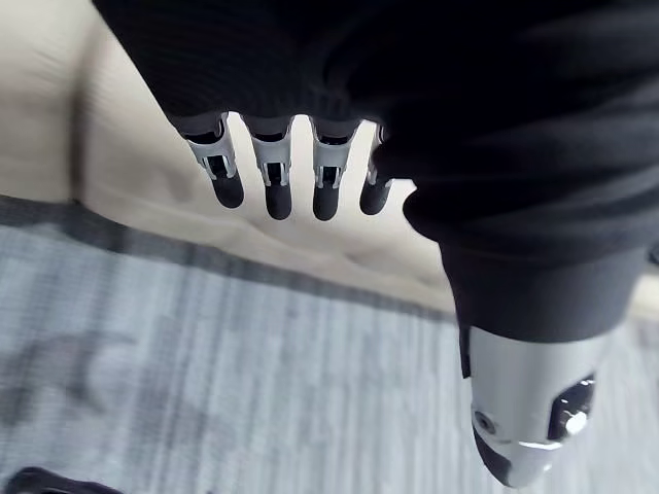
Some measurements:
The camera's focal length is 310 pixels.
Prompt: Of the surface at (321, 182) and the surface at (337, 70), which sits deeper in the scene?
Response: surface at (321, 182)

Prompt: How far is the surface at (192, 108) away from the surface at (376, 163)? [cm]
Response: 5.7

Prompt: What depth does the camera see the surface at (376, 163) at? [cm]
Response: 7.5

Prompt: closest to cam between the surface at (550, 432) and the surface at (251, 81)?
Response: surface at (251, 81)

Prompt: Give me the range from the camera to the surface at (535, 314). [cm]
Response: 6.9

